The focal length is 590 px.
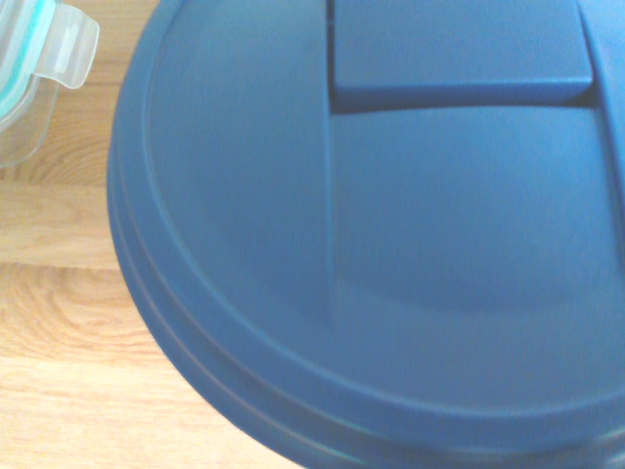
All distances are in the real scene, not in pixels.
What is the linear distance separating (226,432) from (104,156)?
0.586 feet

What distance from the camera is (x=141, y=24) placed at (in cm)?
40.0

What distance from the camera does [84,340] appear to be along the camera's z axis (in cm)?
31.8

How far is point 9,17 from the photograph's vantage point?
318mm

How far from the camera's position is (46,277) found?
33.1 centimetres

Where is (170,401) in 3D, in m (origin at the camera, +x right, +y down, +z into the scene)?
(-0.073, 0.088, 0.305)

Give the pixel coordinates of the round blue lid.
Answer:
(392,245)

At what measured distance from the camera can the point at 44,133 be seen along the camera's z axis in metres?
0.366

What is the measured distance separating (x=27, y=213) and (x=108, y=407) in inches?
4.90

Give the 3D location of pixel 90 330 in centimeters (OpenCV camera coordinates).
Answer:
(-12.0, 5.5, 32.0)

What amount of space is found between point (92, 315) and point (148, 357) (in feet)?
0.132

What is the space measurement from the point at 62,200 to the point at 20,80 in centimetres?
7.1

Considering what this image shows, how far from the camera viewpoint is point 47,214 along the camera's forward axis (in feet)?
1.134

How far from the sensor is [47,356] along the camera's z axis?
314mm

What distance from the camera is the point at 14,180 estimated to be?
353 mm
